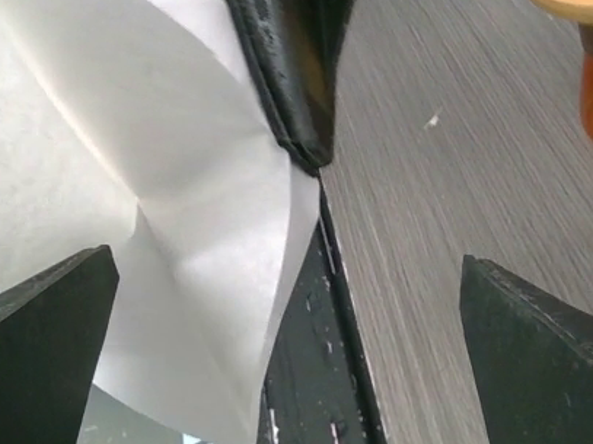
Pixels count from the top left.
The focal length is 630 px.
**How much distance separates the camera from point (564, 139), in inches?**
16.8 inches.

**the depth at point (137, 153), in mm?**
128 millimetres.

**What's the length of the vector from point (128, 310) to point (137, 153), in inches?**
1.4 inches.

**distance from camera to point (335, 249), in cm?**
47.0 centimetres.

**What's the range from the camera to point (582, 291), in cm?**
36.5 centimetres.

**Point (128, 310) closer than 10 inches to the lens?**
Yes.

